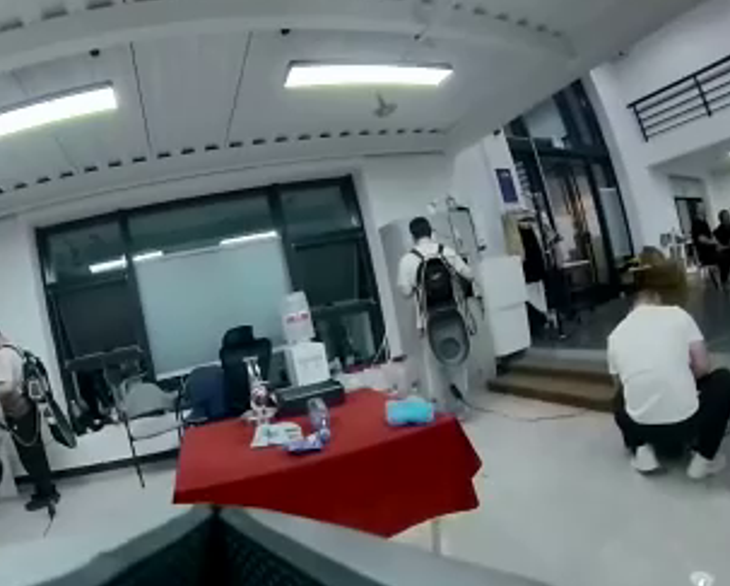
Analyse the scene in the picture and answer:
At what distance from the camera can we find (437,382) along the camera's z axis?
129.12 inches

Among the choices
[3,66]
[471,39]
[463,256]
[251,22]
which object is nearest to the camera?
[3,66]

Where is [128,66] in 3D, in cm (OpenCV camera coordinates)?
(-131.9, -149.2, 176.8)

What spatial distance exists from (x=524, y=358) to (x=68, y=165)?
4.962 metres

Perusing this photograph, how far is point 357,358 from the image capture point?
4.278m

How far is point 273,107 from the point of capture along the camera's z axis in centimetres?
294.2

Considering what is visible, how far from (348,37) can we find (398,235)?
6.185 feet

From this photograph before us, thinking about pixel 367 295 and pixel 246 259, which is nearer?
pixel 246 259

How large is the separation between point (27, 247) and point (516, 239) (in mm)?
5272

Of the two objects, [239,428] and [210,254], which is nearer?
[239,428]

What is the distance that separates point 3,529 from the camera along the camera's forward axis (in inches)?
53.42

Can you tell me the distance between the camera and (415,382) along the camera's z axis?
384.5cm

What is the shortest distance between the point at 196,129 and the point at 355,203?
2.016 meters

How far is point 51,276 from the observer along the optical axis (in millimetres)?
2751

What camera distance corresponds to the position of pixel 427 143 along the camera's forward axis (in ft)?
14.751

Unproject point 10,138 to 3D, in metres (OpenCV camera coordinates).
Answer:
(-2.433, -1.277, 1.727)

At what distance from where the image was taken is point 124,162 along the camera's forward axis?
2.826m

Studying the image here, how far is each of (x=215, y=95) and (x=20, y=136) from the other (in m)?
1.539

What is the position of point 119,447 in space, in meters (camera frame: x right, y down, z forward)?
(-2.172, 1.454, 2.624)

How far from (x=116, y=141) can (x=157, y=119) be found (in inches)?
17.19

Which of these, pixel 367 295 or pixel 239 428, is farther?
pixel 367 295

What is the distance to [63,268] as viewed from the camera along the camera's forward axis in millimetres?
2831

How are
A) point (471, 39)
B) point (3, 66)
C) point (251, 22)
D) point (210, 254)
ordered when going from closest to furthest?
point (3, 66) < point (251, 22) < point (471, 39) < point (210, 254)
